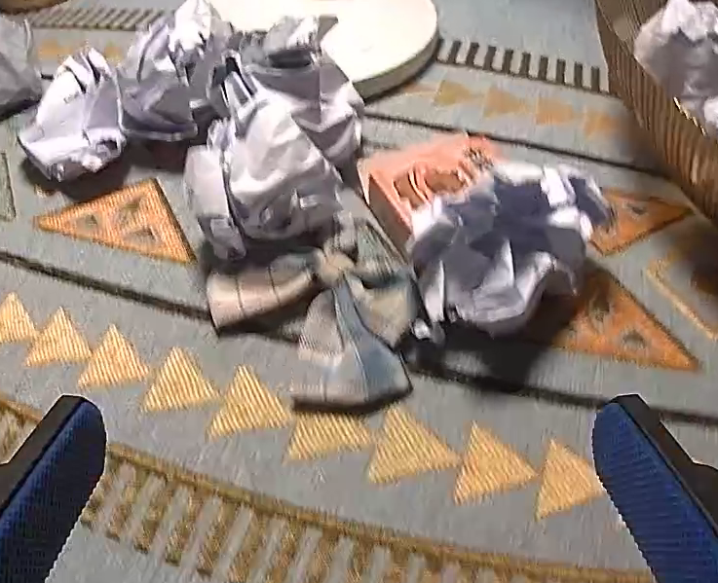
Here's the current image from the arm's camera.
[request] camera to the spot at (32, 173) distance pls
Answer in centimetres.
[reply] 26.6 centimetres.
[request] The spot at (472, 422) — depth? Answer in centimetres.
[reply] 19.3 centimetres.
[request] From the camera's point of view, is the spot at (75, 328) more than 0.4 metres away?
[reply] No.
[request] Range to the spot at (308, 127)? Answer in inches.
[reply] 9.1 inches.
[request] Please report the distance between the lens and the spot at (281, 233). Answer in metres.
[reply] 0.212 metres.
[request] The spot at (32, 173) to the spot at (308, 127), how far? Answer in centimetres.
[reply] 14.8 centimetres.
